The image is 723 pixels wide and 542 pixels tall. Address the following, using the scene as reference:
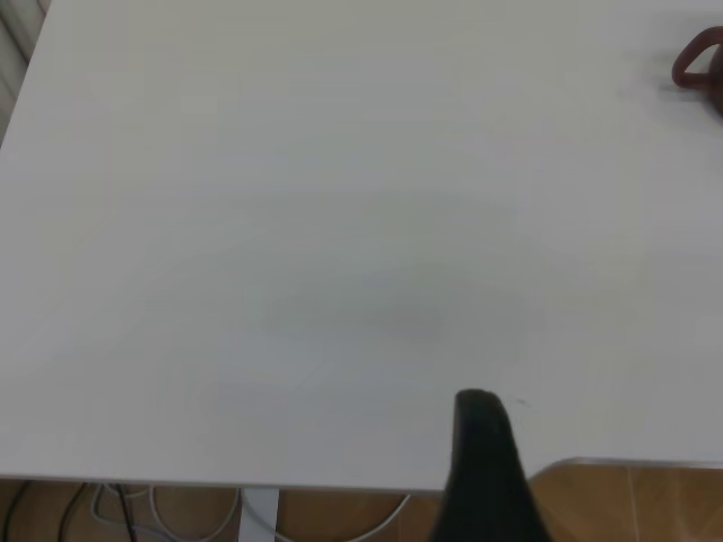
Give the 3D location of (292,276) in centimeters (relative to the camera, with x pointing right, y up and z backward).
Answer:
(-5.6, 0.2, -50.0)

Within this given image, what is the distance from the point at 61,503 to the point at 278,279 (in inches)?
34.85

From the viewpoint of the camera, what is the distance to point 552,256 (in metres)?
0.506

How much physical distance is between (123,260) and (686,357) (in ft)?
1.307

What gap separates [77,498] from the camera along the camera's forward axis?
116.7cm

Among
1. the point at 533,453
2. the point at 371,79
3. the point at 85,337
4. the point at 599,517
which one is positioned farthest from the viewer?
the point at 599,517

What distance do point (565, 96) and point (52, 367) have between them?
44.2 cm

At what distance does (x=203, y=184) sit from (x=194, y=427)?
0.623ft

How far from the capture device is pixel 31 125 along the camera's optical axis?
560mm

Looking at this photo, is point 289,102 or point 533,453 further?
point 289,102

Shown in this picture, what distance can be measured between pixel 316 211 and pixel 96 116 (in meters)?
0.201

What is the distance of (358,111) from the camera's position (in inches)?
22.35

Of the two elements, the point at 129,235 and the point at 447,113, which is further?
the point at 447,113

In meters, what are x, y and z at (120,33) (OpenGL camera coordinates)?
(-0.215, 0.213, -0.604)

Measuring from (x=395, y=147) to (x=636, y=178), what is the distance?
18.7 cm

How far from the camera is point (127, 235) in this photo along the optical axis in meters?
0.515

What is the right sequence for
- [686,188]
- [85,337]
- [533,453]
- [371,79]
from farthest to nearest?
1. [371,79]
2. [686,188]
3. [85,337]
4. [533,453]

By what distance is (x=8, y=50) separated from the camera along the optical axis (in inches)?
23.18

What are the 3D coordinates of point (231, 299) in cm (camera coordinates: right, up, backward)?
(-9.8, -1.5, -49.1)

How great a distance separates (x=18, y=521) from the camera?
1.153 meters

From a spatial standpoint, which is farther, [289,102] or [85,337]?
[289,102]

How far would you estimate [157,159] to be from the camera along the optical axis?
0.545 m

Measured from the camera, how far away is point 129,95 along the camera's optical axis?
574 mm
